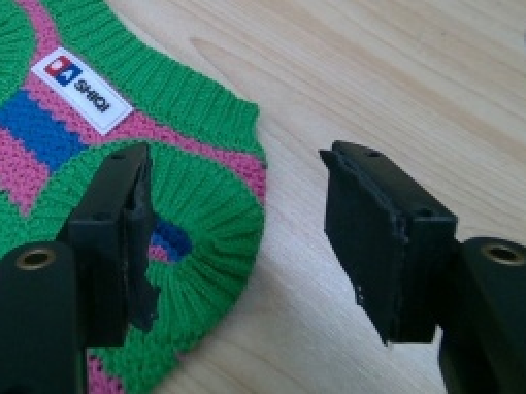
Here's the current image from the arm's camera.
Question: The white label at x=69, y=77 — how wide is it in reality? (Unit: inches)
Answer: Around 0.5in.

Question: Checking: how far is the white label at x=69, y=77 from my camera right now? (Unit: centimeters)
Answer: Around 15.5cm.

